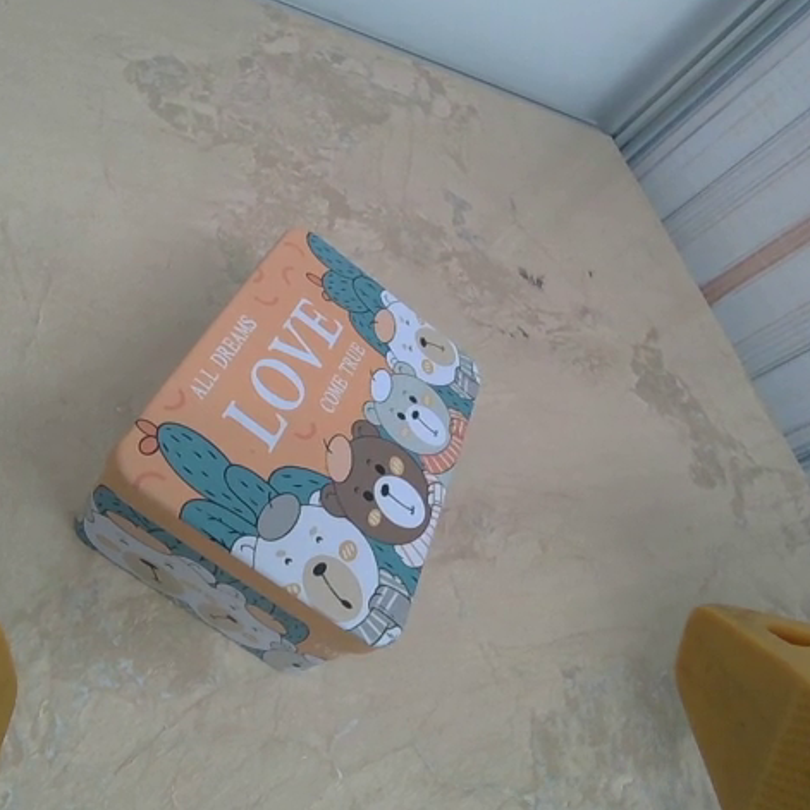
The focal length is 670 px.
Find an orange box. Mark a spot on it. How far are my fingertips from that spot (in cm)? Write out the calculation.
Where the fingertips would meet: at (337, 641), depth ≈ 9.4 cm
Orange box: at (272, 494), depth ≈ 25.7 cm
Forward = object depth - fingertip depth = 25.7 - 9.4 = 16.3 cm
Right of the fingertips ≈ -2.3 cm
Down from the fingertips ≈ 0.3 cm
Straight-line distance = sqrt(forward^2 + right^2 + down^2) = sqrt(16.3^2 + (-2.3)^2 + 0.3^2) = 16.5 cm
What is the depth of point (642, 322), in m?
0.66
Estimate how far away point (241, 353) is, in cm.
28.2
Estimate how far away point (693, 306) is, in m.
0.74
